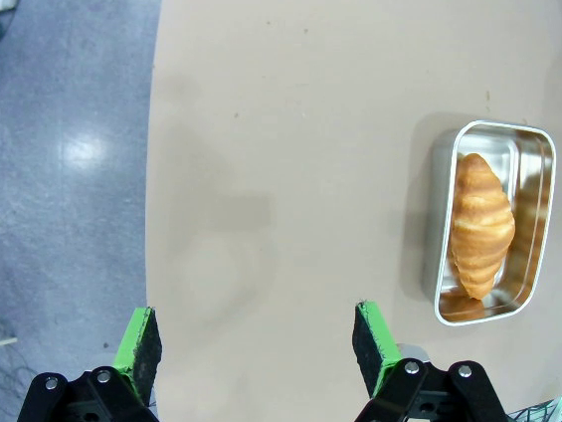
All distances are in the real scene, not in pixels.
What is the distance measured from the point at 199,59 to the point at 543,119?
362 mm

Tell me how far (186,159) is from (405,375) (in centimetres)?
25.8

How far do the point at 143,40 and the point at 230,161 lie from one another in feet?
3.193

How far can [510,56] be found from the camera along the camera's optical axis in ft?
0.979

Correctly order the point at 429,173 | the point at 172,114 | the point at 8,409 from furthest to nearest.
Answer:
the point at 8,409, the point at 429,173, the point at 172,114

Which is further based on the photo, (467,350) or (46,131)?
(46,131)

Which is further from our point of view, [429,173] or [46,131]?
[46,131]

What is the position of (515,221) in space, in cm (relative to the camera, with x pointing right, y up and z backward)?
(25.2, -1.0, -33.1)

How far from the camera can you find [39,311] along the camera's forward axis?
3.980 ft

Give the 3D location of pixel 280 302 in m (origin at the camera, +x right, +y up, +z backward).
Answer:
(-0.001, -0.087, -0.339)

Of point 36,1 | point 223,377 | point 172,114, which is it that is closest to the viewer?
point 172,114

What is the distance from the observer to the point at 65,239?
1.156 m

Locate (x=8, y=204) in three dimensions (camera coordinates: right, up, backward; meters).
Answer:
(-1.046, 0.029, -1.109)

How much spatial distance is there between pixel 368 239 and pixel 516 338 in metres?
0.270

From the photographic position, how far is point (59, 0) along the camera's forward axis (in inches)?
37.76

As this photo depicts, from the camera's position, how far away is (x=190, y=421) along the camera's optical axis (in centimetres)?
36.9

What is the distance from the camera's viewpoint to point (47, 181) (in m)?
1.104

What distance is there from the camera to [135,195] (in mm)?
1139

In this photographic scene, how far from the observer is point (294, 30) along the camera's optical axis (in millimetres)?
284

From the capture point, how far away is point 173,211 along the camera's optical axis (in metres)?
0.311

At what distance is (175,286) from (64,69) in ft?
3.622

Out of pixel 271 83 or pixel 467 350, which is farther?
pixel 467 350

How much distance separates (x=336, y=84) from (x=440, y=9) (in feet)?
0.440
